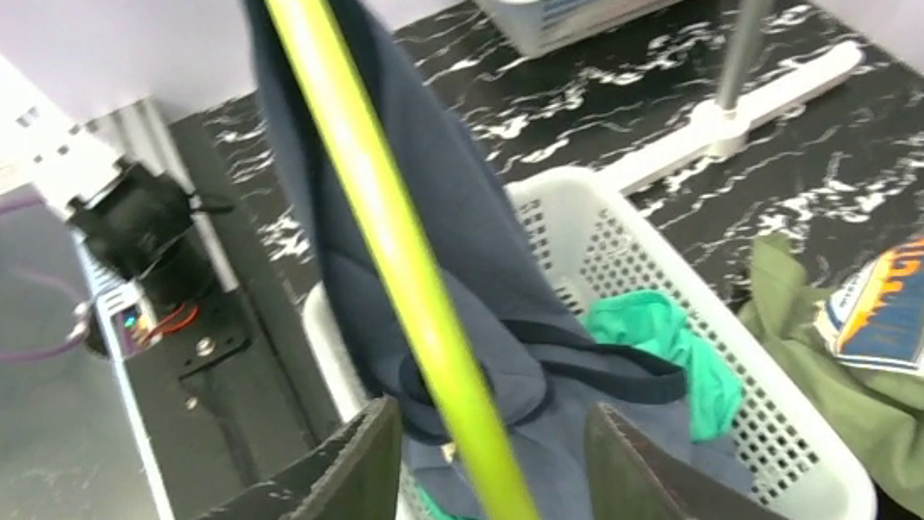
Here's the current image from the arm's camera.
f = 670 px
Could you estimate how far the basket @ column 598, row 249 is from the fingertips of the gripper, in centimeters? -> Roughly 43.0 centimeters.
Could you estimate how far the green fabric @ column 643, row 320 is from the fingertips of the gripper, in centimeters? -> Roughly 37.3 centimeters.
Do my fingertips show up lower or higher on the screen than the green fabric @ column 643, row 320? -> Lower.
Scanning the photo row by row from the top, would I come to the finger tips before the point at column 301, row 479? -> Yes.
